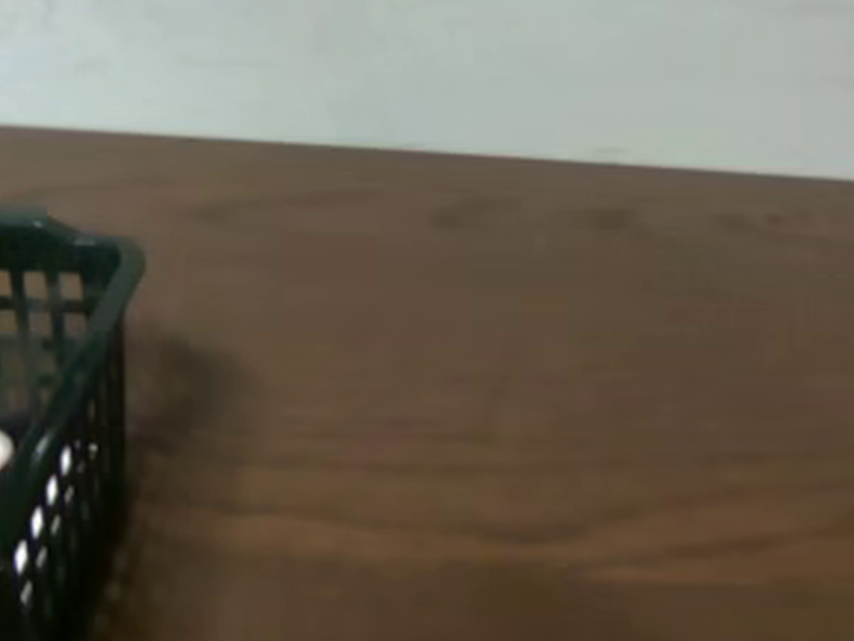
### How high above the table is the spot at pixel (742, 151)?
18 millimetres

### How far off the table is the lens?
247 millimetres

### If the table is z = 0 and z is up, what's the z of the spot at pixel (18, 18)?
76 millimetres

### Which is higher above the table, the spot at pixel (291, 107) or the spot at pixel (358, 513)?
The spot at pixel (291, 107)

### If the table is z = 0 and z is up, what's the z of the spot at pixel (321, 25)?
83 millimetres

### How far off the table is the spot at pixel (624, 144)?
18 millimetres

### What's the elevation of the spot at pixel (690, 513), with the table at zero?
0 millimetres

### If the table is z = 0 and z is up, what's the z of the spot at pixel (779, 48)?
86 millimetres

